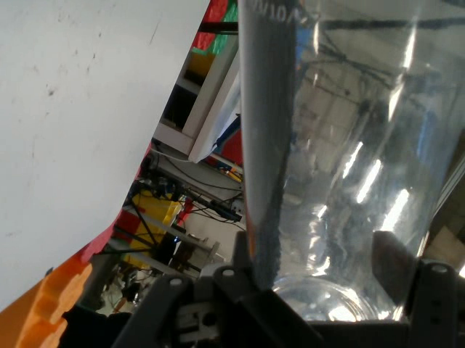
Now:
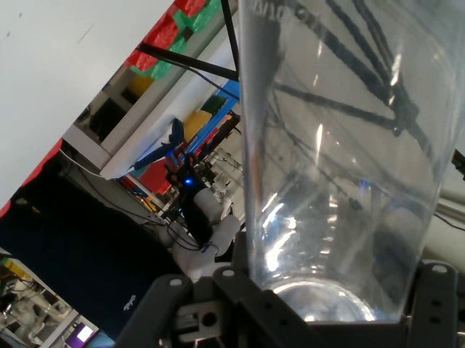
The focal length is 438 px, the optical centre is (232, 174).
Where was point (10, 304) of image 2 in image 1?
[137, 293]
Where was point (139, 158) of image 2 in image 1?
[219, 134]
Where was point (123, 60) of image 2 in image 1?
[189, 46]
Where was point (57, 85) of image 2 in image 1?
[140, 89]
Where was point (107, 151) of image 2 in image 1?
[189, 136]
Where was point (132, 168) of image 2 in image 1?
[215, 145]
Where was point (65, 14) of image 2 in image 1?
[135, 20]
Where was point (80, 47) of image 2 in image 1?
[152, 47]
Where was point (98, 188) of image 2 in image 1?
[187, 172]
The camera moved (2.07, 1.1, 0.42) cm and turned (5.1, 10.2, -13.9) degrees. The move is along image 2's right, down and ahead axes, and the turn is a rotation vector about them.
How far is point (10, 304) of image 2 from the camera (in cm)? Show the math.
Same point in image 1: (137, 293)
Lens distortion: small
Without the rotation = (137, 293) rotated by (-5.1, -10.2, 13.9) degrees = (14, 306)
Disparity in x = 14 - 10 = 4 px, too small to triangulate
Estimated depth ≈ 340.4 cm
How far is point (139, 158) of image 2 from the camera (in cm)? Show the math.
Same point in image 1: (219, 134)
Lens distortion: small
Without the rotation = (219, 134) rotated by (-5.1, -10.2, 13.9) degrees = (146, 161)
Disparity in x = 146 - 139 = 7 px, too small to triangulate
Estimated depth ≈ 139.0 cm
